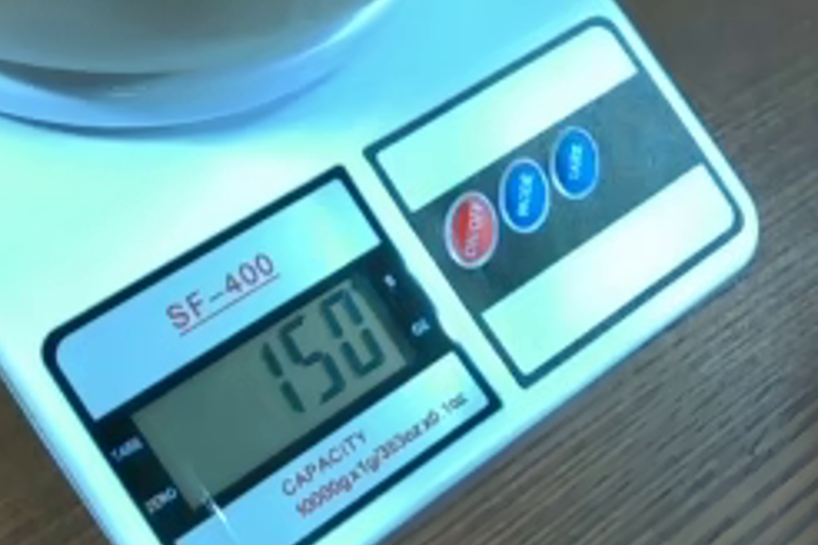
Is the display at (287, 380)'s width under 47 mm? Yep.
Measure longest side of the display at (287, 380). About 50 mm.
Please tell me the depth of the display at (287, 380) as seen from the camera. About 197 mm.
